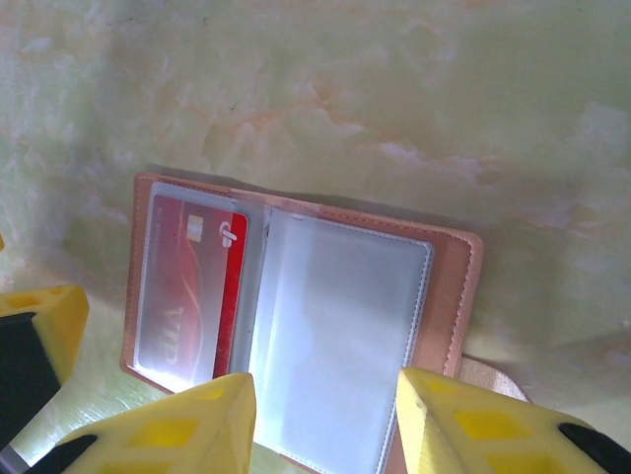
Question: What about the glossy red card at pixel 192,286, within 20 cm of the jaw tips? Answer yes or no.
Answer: yes

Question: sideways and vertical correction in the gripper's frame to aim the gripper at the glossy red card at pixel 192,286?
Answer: left 6.1 cm / down 2.5 cm

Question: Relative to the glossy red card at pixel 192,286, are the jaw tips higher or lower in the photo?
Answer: lower

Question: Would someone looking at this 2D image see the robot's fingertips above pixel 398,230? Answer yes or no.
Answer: no

